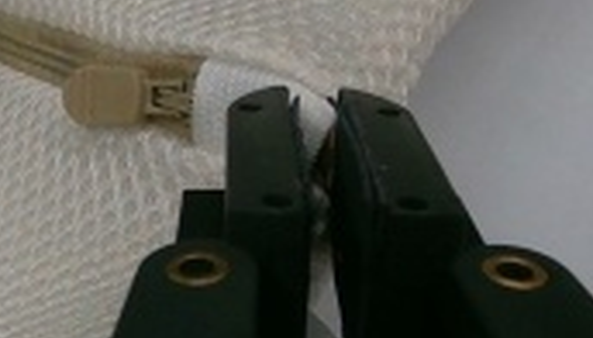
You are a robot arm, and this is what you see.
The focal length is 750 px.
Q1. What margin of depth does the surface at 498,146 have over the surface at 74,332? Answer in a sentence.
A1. Subtracting the depth of the surface at 74,332 from that of the surface at 498,146 gives 6.9 centimetres.

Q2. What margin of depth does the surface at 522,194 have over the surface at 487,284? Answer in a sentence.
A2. Subtracting the depth of the surface at 487,284 from that of the surface at 522,194 gives 9.4 centimetres.

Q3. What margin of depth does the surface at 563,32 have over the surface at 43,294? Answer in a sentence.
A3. Subtracting the depth of the surface at 43,294 from that of the surface at 563,32 gives 8.0 centimetres.

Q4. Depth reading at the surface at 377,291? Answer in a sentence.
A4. In camera coordinates, the surface at 377,291 has a depth of 7.7 centimetres.

